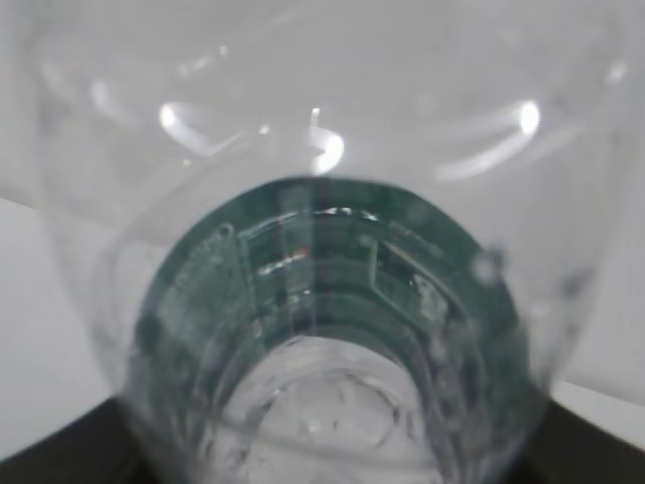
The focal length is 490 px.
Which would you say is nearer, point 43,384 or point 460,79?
point 43,384

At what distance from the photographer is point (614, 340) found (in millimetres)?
463

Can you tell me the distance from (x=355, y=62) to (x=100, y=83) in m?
0.225

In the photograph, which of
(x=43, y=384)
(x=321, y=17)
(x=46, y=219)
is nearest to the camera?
(x=43, y=384)

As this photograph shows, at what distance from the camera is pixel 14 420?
11.78 inches

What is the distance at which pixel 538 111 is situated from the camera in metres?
0.408

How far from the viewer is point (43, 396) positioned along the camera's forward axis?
31.8 cm

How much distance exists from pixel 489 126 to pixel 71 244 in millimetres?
388

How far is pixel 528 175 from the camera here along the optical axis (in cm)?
42.2

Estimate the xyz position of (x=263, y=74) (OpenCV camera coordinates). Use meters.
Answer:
(-0.052, -0.126, 0.419)

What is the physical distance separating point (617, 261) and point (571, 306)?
2.24 inches

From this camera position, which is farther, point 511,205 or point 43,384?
point 511,205

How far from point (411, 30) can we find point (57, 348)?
0.353 m

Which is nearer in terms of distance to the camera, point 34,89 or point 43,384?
point 43,384

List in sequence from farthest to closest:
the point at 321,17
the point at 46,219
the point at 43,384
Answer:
the point at 46,219 → the point at 321,17 → the point at 43,384

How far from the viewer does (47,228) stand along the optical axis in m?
0.474

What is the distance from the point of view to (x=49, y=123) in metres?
0.463

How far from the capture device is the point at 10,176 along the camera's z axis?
0.500 metres

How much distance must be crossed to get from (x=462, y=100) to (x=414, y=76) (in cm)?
4.4

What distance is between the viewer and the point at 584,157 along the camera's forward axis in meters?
0.412

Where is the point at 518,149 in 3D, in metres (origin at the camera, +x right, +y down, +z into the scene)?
(0.163, -0.062, 0.418)

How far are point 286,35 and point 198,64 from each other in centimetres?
8.2

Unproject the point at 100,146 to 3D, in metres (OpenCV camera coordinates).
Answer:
(-0.206, -0.071, 0.457)
